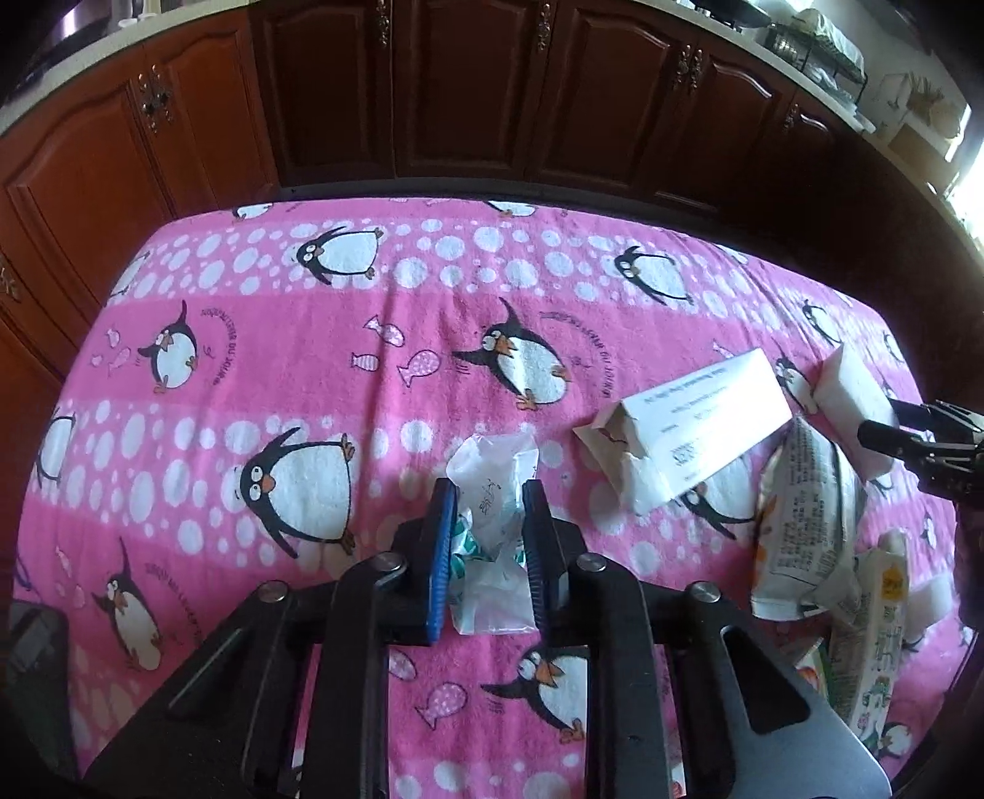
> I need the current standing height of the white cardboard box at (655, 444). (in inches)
0.8 inches
